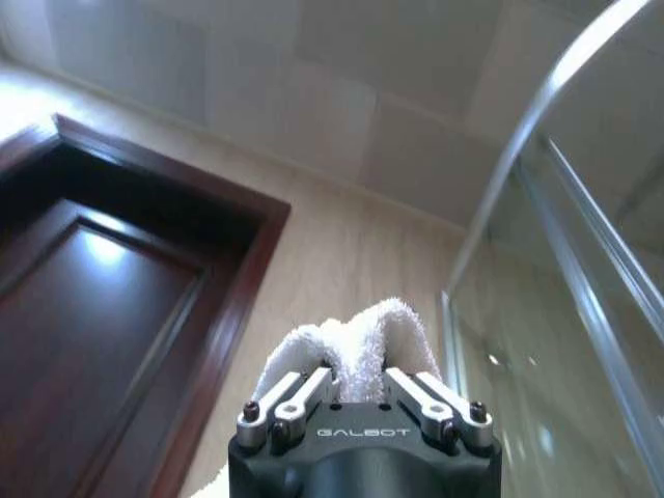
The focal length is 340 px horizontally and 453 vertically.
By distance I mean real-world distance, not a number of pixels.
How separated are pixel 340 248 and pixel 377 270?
126mm

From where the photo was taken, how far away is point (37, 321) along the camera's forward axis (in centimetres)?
80.8

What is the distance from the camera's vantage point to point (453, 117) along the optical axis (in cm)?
108.2

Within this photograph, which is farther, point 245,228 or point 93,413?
point 245,228

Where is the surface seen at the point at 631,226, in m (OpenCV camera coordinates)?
(0.749, -0.054, 0.844)

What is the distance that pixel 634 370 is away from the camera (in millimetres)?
378

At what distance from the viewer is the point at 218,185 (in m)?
1.08

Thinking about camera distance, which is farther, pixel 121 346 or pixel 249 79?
pixel 249 79

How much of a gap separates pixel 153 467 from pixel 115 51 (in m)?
1.14

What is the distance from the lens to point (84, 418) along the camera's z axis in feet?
2.29

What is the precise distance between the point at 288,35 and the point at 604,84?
3.065ft

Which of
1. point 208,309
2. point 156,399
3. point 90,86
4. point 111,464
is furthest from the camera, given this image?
point 90,86

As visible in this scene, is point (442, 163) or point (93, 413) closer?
point (93, 413)

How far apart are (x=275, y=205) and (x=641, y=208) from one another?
3.273 ft

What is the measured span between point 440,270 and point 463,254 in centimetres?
20.2

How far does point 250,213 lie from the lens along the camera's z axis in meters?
1.06

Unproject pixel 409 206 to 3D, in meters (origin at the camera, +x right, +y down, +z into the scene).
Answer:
(0.277, -0.135, 1.260)

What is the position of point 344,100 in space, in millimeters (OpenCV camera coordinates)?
(34, -391, 1135)

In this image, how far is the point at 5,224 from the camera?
36.78 inches

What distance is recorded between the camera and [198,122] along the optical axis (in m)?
1.27

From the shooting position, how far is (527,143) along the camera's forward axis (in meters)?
0.74

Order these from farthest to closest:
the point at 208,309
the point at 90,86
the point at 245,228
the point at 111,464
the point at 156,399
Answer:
the point at 90,86 → the point at 245,228 → the point at 208,309 → the point at 156,399 → the point at 111,464

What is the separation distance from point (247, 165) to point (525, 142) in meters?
0.89
